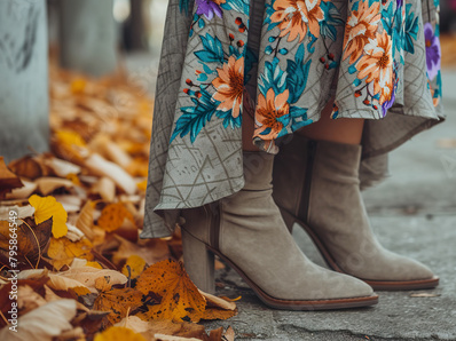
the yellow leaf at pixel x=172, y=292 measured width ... 8.7 centimetres.
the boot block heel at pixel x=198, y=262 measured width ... 4.0 centimetres.
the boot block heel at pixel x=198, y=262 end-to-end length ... 8.6 centimetres.
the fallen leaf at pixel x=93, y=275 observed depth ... 105.2 centimetres.
